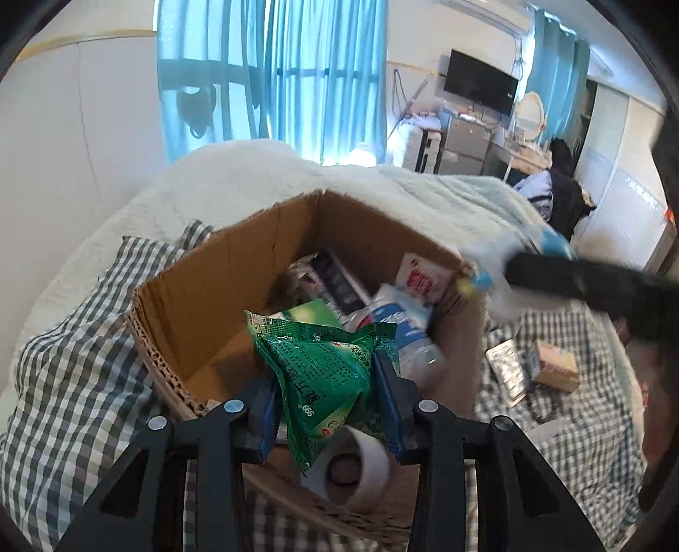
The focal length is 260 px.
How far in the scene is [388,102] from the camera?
5.777ft

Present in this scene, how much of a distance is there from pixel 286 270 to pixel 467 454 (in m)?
0.297

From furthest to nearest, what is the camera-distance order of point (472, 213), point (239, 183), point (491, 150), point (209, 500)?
point (491, 150) > point (472, 213) > point (239, 183) > point (209, 500)

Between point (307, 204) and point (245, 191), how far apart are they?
278 mm

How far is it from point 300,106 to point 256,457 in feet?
7.968

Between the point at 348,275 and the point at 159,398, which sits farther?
the point at 348,275

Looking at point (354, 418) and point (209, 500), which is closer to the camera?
point (209, 500)

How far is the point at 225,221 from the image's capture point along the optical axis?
42.5 centimetres

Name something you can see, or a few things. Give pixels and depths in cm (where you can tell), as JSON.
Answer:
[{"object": "crumpled green sachet", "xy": [322, 374], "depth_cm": 9.2}, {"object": "checked cloth", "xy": [72, 382]}, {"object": "open cardboard box", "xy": [220, 280], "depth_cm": 22.6}, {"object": "clear plastic bottle", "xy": [409, 336]}, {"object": "dark carton", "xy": [337, 280], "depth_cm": 30.2}, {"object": "silver blister pack", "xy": [506, 370], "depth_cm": 31.4}]

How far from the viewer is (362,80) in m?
1.661

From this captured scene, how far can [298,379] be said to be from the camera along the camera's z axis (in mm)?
89

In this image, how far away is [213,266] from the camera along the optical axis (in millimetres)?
209

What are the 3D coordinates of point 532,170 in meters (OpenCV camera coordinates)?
(1.776, -1.061, 1.610)

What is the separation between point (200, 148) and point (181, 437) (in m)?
0.781

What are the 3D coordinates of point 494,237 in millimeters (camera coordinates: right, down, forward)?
(399, -129, 541)

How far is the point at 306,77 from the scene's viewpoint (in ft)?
5.452

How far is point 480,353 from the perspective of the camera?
0.191 meters

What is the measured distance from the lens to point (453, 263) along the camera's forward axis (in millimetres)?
273
